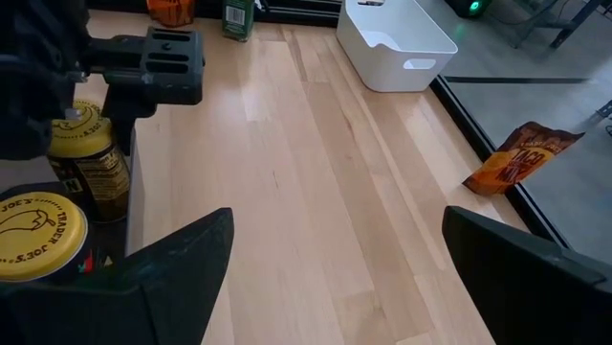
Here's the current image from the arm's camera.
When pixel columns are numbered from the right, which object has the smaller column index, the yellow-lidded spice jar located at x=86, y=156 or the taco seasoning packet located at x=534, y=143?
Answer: the taco seasoning packet
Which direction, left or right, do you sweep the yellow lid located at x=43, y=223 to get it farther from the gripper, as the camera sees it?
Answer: left
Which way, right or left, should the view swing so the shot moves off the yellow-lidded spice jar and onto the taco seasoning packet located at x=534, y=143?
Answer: right
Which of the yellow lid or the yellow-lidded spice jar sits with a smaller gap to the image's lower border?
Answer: the yellow lid
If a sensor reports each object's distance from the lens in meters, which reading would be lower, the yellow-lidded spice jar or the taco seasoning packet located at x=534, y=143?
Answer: the yellow-lidded spice jar
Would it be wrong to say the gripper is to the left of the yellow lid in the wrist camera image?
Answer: yes
